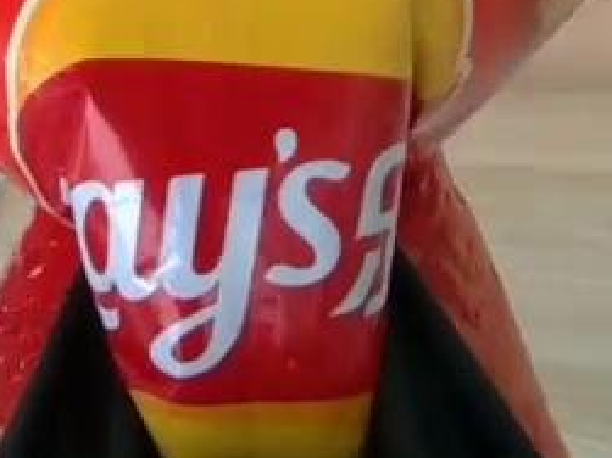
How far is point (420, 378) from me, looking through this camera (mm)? Around 91 mm.
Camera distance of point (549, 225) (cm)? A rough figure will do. 43 cm.
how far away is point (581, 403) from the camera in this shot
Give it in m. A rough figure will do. I'd say 0.34 m.
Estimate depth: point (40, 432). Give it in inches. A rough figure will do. Maybe 3 in.
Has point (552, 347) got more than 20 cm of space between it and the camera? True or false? true
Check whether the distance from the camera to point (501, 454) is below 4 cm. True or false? false
